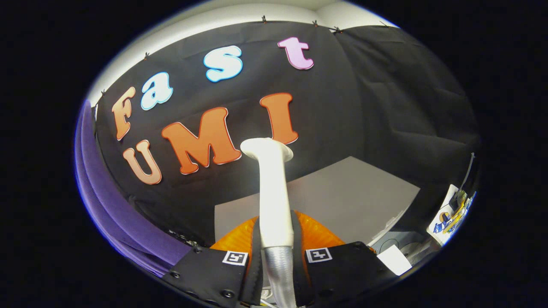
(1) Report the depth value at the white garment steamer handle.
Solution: Roughly 5.0 inches from the viewpoint.
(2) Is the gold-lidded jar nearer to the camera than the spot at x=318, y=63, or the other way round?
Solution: There isn't a gold-lidded jar in this view.
